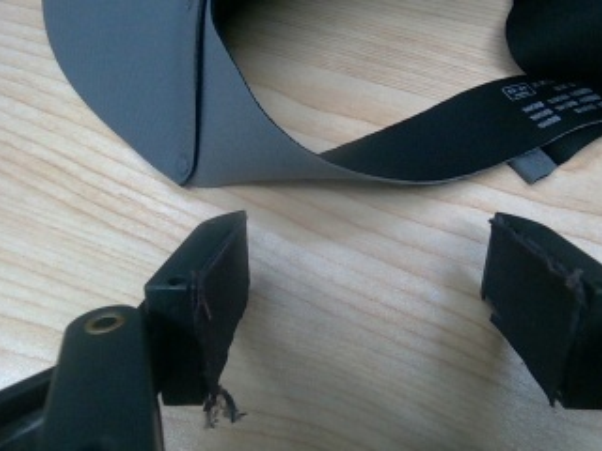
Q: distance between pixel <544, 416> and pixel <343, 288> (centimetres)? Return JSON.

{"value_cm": 5.6}

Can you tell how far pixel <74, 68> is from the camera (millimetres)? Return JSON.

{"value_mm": 147}

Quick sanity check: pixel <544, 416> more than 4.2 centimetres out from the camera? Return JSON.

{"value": true}

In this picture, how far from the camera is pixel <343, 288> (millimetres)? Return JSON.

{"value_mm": 110}

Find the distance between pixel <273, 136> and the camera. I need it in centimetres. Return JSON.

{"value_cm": 9.7}

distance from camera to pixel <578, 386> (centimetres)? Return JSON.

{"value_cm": 6.5}

